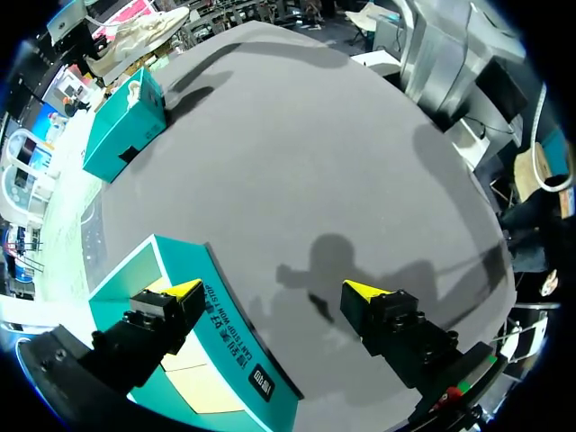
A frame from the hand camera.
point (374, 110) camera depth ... 0.361 m
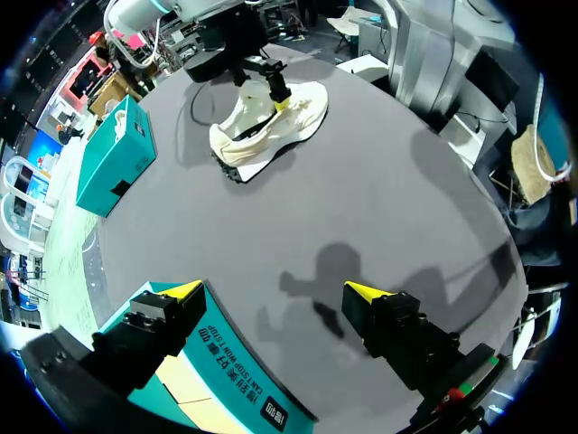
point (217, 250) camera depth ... 0.339 m
